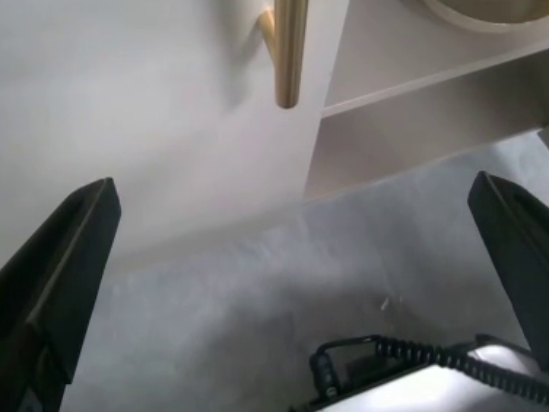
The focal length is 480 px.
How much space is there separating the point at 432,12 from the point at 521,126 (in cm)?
31.7

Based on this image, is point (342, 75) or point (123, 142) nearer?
point (123, 142)

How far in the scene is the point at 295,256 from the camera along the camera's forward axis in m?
0.771

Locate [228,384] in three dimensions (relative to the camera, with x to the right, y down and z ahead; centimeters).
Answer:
(-7.2, 27.6, 72.9)

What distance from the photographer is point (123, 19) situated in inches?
6.44

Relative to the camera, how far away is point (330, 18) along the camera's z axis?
0.184 metres

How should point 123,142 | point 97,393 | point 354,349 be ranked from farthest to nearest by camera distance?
point 97,393 > point 354,349 > point 123,142

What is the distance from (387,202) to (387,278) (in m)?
0.125

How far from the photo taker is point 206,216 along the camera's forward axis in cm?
46.7

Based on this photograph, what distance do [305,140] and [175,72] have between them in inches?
6.11

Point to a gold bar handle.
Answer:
[292, 18]

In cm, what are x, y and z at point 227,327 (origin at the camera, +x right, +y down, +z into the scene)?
(-7.5, 19.1, 74.3)

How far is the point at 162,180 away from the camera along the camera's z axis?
33.4 centimetres

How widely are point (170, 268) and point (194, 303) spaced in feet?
0.224

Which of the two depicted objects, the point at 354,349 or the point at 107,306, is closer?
the point at 354,349

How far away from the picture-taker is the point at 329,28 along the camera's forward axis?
7.57 inches

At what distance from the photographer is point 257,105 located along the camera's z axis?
0.859 feet

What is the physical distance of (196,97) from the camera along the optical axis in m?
0.232
